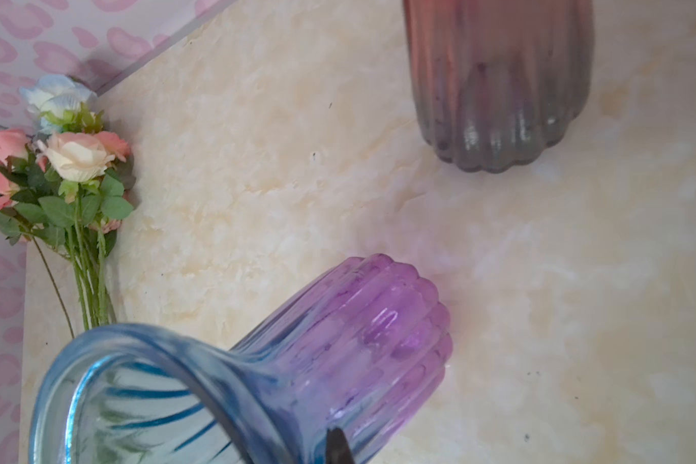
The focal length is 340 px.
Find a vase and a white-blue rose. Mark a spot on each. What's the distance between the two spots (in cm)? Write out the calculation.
Vase: pixel (498, 5), depth ~ 12.9 cm
White-blue rose: pixel (58, 94), depth ~ 45.6 cm
Offset across the image ~ 41.5 cm
Depth offset = 45.6 - 12.9 = 32.7 cm
Straight-line distance = sqrt(offset across the image**2 + depth offset**2) = sqrt(41.5**2 + 32.7**2) = 52.8 cm
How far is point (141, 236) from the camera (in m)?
0.474
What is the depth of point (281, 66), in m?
0.369
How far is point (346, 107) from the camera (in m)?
0.323
